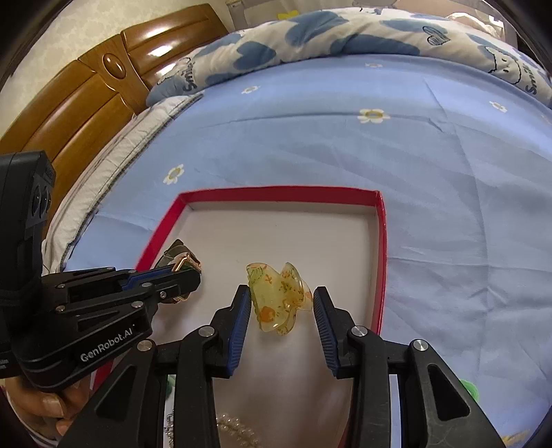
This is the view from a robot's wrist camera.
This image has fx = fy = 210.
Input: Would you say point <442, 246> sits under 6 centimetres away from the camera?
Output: Nope
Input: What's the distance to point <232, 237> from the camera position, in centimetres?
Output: About 19.5 centimetres
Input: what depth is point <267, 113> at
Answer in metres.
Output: About 0.324 metres
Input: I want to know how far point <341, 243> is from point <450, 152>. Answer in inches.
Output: About 7.0 inches
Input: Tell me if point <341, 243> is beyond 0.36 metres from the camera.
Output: Nope
